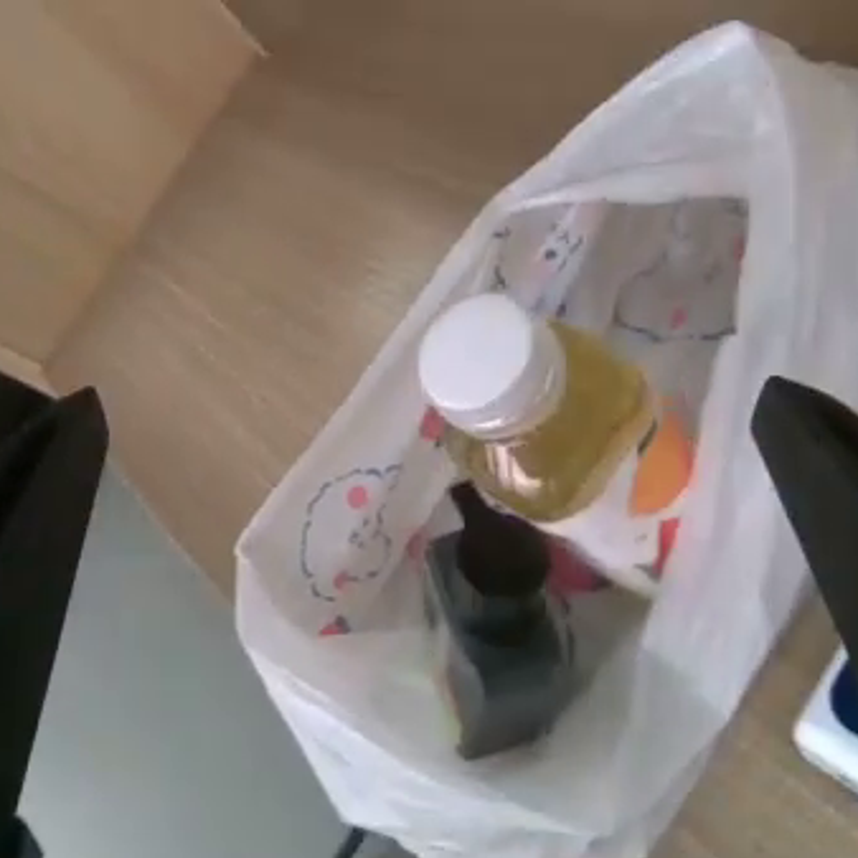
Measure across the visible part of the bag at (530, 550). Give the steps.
True span ≈ 33.9 cm
Edge pixels: (369, 828), (814, 65)
Span in pixels = √((814 − 369)² + (828 − 65)²) = 883 px
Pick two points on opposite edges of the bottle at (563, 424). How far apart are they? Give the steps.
True span ≈ 6.1 cm
Edge pixels: (507, 509), (612, 353)
Span in pixels = √((612 − 507)² + (509 − 353)²) = 188 px
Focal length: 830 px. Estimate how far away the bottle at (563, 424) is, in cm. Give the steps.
Distance from the camera = focal length × true span / span in pixels = 830 × 6.1 / 188 = 26.9 cm
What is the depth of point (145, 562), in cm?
160.9
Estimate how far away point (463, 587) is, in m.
0.294
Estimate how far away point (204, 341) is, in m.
0.594
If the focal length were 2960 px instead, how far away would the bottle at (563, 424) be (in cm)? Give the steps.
Distance from the camera = focal length × true span / span in pixels = 2960 × 6.1 / 188 = 96.0 cm
